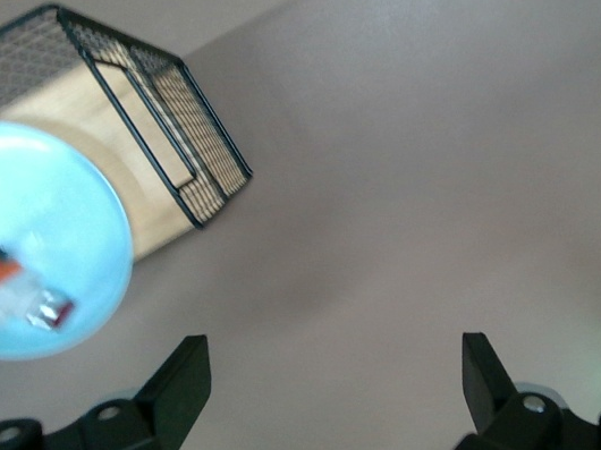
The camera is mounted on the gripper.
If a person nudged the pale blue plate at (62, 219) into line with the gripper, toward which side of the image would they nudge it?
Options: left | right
right
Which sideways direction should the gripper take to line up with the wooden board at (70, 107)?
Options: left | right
left
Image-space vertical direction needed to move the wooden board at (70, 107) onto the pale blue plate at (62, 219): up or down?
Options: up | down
down
